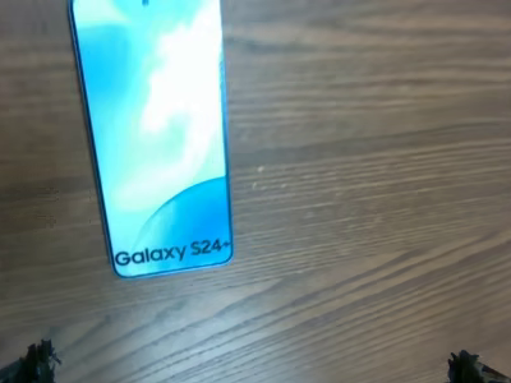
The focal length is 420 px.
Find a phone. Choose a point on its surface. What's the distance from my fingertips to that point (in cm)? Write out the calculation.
Where the fingertips would meet: at (251, 377), depth ≈ 9.5 cm
Phone: at (147, 42), depth ≈ 21.5 cm
Forward = object depth - fingertip depth = 21.5 - 9.5 = 12.0 cm
Right of the fingertips ≈ -5.5 cm
Down from the fingertips ≈ -13.2 cm
Straight-line distance = sqrt(forward^2 + right^2 + down^2) = sqrt(12.0^2 + (-5.5)^2 + (-13.2)^2) = 18.7 cm
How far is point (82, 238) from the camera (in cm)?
24.5
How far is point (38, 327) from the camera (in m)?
0.255
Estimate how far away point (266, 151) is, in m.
0.261
